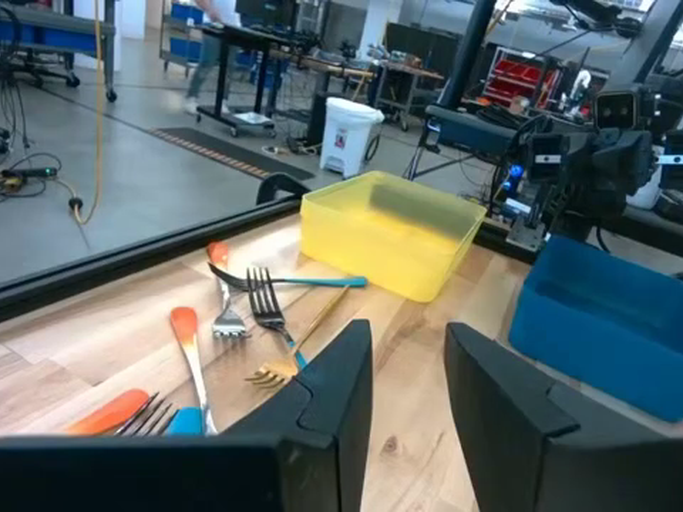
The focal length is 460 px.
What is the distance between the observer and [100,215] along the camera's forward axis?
2474 mm

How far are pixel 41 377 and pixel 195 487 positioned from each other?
12.73 inches

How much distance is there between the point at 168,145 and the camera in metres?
3.832

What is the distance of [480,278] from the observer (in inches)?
23.57

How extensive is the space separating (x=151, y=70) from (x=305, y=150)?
2276 mm

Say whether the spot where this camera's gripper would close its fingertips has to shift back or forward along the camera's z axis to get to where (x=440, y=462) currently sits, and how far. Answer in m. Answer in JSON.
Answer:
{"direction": "forward", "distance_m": 0.193}

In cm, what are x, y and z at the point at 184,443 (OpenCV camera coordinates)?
(-1.2, 1.4, 3.5)

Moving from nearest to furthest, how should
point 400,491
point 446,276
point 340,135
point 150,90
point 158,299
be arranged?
point 400,491 < point 158,299 < point 446,276 < point 340,135 < point 150,90

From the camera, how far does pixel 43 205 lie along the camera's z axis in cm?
243.7

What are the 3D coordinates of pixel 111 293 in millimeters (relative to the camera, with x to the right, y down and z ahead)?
(-191, 32, 394)

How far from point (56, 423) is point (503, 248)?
612 mm

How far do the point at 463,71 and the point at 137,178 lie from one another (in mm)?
2520

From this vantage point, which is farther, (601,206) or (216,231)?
(601,206)

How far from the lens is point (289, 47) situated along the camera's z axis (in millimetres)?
4586

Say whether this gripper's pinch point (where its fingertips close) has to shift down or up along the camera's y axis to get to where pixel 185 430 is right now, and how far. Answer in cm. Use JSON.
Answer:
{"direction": "down", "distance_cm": 8.4}

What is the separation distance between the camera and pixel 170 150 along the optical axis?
3766 mm

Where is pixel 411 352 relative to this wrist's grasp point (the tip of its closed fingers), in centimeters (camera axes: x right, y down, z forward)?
(4.7, 6.6, 30.2)

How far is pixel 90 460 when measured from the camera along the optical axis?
0.117 feet

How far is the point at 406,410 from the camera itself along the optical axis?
1.117ft

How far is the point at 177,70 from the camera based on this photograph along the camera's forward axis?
560.2cm

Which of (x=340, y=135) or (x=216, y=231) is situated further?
(x=340, y=135)

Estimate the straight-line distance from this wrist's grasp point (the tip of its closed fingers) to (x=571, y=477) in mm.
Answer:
58

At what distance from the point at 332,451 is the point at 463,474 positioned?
0.925 ft

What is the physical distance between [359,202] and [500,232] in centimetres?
24.5

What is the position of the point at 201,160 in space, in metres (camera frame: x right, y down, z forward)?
(-1.093, -0.754, 3.689)

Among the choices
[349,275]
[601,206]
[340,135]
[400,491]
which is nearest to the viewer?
[400,491]
